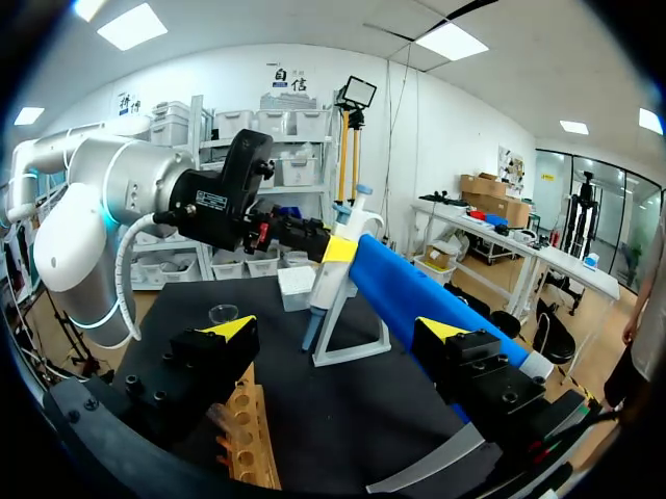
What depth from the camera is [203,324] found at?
1.498ft

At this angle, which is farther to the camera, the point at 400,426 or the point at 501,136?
the point at 501,136

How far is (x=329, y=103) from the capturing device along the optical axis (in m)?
2.035

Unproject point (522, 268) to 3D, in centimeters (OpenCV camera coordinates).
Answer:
(135.0, 18.6, 116.5)

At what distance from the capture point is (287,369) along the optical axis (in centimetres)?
37.0

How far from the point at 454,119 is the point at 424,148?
819mm

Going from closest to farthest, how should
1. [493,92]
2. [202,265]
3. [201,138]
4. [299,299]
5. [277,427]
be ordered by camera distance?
[277,427], [299,299], [201,138], [202,265], [493,92]

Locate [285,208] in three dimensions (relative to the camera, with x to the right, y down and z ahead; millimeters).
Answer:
(-528, -356, 2189)

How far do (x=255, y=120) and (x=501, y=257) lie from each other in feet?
12.353

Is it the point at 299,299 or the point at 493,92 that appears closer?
the point at 299,299

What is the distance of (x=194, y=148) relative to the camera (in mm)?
1365

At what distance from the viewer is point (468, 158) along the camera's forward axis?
2815 mm

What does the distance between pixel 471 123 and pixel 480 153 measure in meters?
0.529

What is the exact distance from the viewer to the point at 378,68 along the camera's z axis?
2007 mm

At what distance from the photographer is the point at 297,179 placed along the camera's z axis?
1.671 metres

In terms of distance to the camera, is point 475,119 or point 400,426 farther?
point 475,119

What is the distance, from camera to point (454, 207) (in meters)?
1.897

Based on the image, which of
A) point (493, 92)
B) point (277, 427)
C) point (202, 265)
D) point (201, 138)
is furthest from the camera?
point (493, 92)

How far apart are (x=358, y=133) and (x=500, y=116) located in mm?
3179

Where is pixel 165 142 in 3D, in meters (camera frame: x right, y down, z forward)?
(-1.424, -0.834, 1.265)

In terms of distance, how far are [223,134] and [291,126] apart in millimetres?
579

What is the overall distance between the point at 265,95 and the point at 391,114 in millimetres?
1468

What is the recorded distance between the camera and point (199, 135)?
134.8 cm
